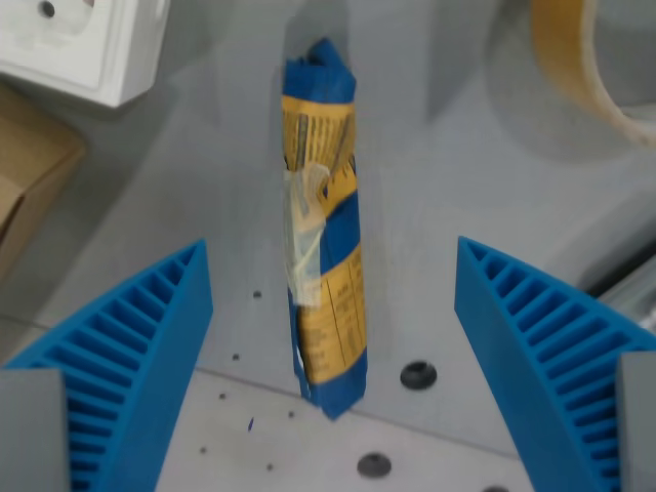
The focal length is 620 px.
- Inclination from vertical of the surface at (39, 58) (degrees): 71
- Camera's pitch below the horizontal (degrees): 66
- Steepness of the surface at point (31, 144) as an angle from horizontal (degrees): 89
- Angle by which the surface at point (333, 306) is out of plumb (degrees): 51
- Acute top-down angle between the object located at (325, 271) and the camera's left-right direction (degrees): 87
